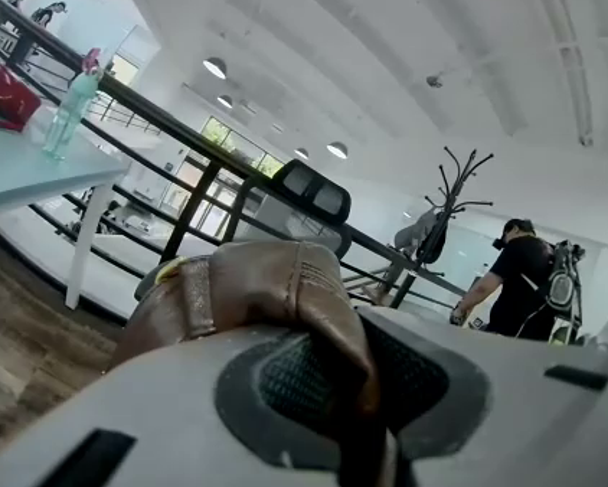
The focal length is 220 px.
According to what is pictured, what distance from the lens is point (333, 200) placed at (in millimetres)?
911

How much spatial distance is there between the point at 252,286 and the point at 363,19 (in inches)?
142.82

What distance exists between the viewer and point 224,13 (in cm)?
256.1

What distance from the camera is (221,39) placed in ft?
10.442

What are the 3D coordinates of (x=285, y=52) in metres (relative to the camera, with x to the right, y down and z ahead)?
(-0.485, -3.515, 3.125)

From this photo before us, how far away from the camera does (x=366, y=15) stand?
181.8 cm

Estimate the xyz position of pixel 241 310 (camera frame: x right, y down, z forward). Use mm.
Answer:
(-29, 31, 101)

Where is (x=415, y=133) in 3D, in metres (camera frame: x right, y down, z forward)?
(2.268, -2.221, 3.665)

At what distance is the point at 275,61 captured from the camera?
3422mm

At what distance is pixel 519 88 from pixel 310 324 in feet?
11.226

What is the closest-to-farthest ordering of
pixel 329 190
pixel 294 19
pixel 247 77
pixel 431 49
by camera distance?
1. pixel 329 190
2. pixel 431 49
3. pixel 294 19
4. pixel 247 77

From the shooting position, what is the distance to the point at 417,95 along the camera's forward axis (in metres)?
2.747

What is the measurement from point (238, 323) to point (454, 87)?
3669mm

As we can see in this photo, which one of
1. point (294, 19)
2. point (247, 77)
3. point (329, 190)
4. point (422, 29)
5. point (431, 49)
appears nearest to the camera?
point (329, 190)

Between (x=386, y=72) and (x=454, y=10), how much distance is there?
64.52 inches

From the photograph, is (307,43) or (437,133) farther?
(437,133)

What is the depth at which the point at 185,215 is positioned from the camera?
0.978 meters

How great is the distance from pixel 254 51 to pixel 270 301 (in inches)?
201.02

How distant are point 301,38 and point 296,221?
3.842m

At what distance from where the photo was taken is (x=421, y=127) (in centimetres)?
344.6

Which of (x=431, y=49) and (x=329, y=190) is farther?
(x=431, y=49)

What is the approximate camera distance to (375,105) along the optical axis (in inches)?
138.21

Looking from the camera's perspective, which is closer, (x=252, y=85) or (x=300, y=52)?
(x=300, y=52)
